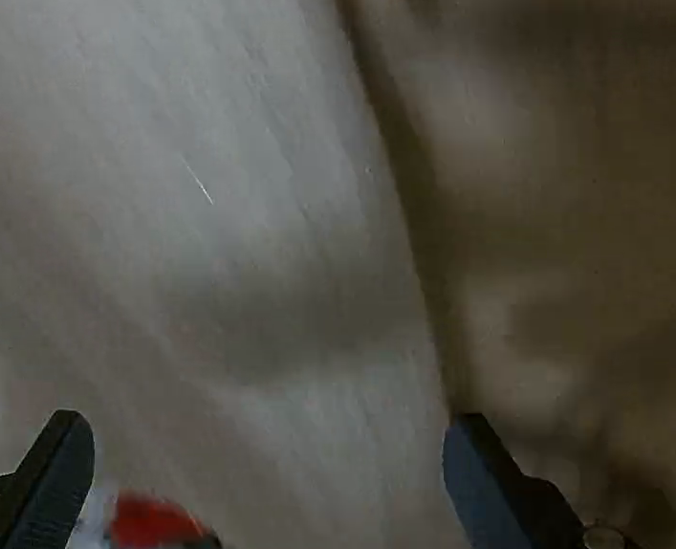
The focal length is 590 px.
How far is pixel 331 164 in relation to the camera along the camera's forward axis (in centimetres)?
14.1

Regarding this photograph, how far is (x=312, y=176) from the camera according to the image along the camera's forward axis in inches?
5.75

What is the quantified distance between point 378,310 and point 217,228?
53 millimetres

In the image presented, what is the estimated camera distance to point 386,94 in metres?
0.124

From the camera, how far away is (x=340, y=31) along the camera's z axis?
120 millimetres

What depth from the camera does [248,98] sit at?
14.1 centimetres

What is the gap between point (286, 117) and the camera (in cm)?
13.9

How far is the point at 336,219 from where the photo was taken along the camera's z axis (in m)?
0.150

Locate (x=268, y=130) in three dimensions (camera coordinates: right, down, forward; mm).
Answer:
(-17, -36, 143)

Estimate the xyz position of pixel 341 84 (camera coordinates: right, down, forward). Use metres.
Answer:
(0.001, -0.042, 0.127)

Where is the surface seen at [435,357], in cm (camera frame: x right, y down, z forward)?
(2.7, 2.3, 16.2)

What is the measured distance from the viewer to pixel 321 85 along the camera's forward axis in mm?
130

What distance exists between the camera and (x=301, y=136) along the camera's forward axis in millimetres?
141
